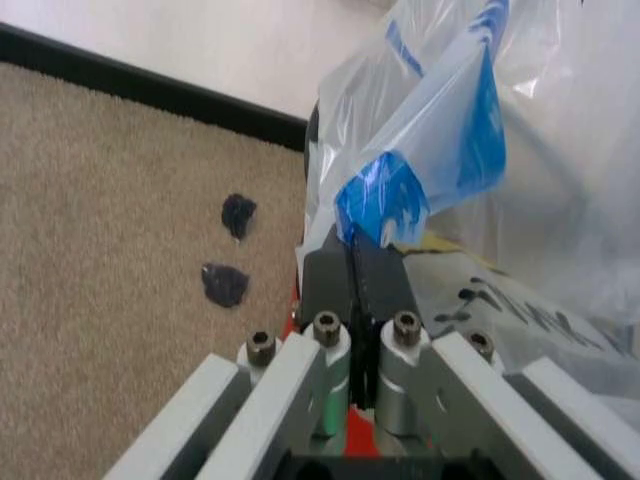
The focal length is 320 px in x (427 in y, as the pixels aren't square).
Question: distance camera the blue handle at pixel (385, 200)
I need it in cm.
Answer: 12.3 cm.

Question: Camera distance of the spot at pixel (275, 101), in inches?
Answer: 20.8 in.

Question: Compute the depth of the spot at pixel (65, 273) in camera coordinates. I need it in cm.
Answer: 38.3 cm.

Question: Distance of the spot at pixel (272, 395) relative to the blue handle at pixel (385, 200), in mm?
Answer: 74 mm.

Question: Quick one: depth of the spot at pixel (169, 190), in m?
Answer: 0.478 m.

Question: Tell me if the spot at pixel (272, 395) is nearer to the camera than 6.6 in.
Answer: Yes.

